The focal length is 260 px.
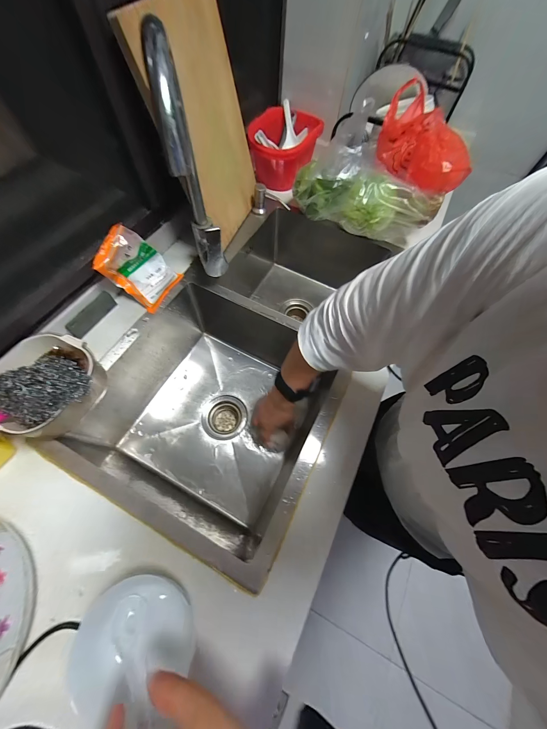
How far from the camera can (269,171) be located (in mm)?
686

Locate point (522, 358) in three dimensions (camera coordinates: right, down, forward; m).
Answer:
(0.176, -0.004, 0.182)

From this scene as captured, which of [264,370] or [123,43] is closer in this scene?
[123,43]

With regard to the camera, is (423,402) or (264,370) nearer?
(423,402)

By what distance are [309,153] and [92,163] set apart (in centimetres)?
53.1

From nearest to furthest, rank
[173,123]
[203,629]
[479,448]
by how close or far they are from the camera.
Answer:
[479,448] < [173,123] < [203,629]

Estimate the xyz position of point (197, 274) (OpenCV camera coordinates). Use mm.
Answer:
(-175, -208, 590)

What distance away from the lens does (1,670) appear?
0.27 m

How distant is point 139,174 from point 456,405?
61.0cm

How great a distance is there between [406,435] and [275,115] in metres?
0.88

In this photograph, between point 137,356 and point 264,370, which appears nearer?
point 137,356

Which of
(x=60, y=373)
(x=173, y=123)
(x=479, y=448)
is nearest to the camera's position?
(x=479, y=448)

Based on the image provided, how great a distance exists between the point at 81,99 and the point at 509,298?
1.927 ft

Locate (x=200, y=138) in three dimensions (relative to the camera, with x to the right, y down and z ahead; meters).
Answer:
(-0.145, -0.448, 0.510)

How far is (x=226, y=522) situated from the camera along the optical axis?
0.52 m

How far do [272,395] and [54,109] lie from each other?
0.55 metres

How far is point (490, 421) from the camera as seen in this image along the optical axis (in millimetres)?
205

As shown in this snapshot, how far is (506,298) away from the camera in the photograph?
179 millimetres

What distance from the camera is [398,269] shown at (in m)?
0.25

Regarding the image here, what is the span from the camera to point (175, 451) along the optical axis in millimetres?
617

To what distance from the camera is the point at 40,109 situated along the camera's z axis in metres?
0.38

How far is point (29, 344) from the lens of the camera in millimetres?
419

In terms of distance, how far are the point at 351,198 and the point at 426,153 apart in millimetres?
155
